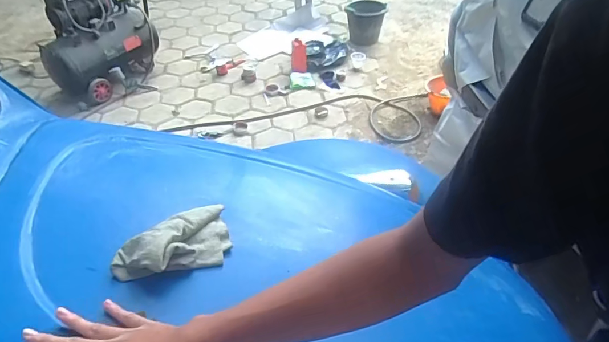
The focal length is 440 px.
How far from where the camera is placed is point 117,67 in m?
2.44

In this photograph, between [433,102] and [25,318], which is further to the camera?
[433,102]

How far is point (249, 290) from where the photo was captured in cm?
56.1

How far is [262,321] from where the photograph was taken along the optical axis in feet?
1.33

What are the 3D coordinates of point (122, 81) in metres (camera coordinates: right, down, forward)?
(-1.023, -0.501, 2.452)

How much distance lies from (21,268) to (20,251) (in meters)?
0.03

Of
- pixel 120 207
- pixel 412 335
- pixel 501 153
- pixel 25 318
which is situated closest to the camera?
pixel 501 153

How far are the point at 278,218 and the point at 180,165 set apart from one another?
0.697 feet

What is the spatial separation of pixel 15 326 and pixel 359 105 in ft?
6.50

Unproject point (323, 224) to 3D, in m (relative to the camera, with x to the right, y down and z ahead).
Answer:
(0.029, 0.084, 0.680)

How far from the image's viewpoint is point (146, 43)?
253.6cm

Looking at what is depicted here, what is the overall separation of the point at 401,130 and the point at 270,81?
0.83m

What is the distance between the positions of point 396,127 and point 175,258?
1795 millimetres

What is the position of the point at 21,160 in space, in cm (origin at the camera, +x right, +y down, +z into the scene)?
(-46.2, -1.7, 71.3)

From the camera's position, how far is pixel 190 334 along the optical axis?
41.2 centimetres

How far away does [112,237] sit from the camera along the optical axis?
590mm

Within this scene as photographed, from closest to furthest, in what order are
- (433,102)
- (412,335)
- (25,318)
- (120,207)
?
1. (25,318)
2. (412,335)
3. (120,207)
4. (433,102)

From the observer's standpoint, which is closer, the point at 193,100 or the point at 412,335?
the point at 412,335

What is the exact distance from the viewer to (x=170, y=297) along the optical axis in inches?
20.91

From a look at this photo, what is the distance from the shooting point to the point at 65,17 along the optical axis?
2.14 meters

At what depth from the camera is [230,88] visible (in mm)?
2478

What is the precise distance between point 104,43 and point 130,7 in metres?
0.28

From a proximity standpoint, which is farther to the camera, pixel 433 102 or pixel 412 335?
pixel 433 102
